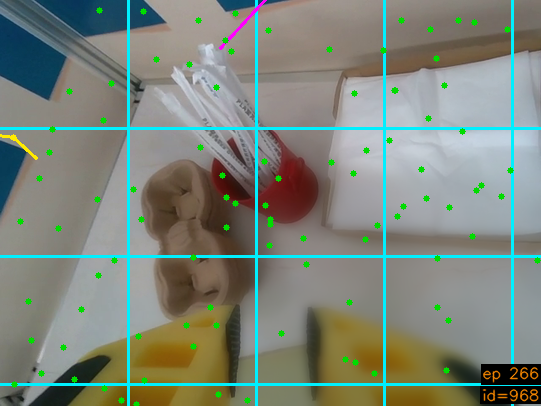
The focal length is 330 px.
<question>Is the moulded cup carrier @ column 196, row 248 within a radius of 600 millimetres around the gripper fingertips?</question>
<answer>Yes.</answer>
